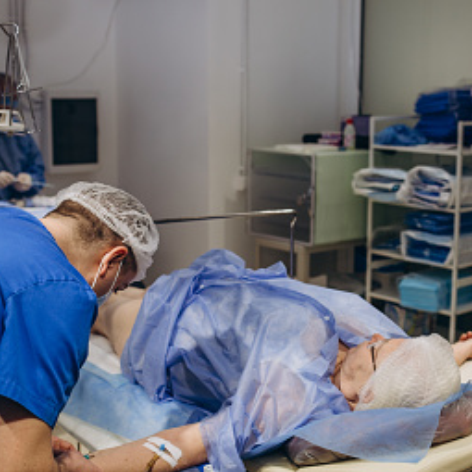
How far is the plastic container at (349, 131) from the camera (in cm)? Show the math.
Edge pixels: (348, 118), (349, 149)
True size ≈ 14.6 cm
Apparent size = √((349 − 348)² + (149 − 118)²) = 31 px
Focal length ≈ 880 px
Depth = focal length × true size ÷ apparent size = 880 × 14.6 ÷ 31 = 414.5 cm
